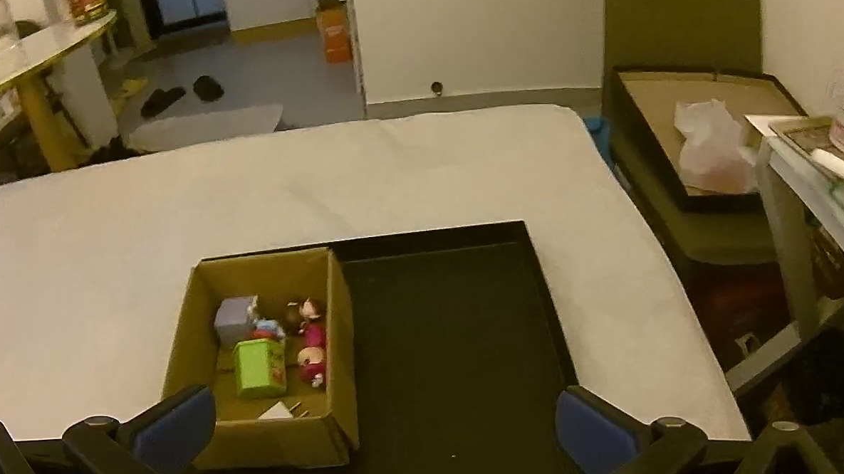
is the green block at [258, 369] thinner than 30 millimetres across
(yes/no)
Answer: No
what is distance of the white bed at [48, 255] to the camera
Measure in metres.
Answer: About 0.756 metres
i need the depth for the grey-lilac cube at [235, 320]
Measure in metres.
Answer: About 0.534 metres
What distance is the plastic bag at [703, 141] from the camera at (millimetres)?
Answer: About 695 millimetres
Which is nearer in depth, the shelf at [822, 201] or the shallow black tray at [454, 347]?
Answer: The shelf
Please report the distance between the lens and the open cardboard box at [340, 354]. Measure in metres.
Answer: About 0.475 metres
